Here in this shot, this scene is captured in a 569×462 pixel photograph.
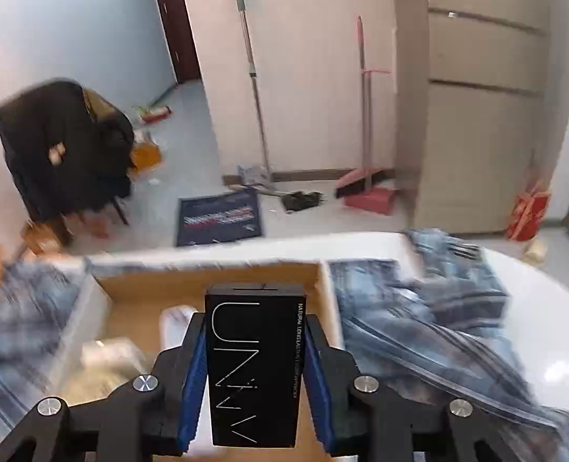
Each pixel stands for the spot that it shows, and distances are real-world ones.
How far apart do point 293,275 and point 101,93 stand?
9.505 ft

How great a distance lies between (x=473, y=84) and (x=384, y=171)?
2.533 ft

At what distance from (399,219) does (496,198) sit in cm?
48.8

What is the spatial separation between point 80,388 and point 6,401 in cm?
14.1

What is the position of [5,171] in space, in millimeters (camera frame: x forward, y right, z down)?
(1388, -1652, -376)

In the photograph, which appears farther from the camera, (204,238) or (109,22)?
(109,22)

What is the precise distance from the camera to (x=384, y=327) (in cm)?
25.8

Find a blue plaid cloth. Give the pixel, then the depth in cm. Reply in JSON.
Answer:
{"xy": [426, 303], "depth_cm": 27.6}

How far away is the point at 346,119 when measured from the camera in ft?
5.01

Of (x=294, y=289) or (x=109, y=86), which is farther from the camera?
(x=109, y=86)

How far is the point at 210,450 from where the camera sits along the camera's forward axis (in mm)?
194

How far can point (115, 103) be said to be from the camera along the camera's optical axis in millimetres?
2581

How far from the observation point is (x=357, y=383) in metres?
0.08

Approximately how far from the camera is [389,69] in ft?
4.38

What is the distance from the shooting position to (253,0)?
1.18 meters

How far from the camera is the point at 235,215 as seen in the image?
5.283 feet

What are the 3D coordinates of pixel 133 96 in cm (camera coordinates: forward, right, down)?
(289.0, -152.6, -141.3)

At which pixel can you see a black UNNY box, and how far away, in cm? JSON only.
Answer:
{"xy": [253, 364], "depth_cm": 10.4}

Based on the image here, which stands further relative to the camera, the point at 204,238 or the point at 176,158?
the point at 176,158
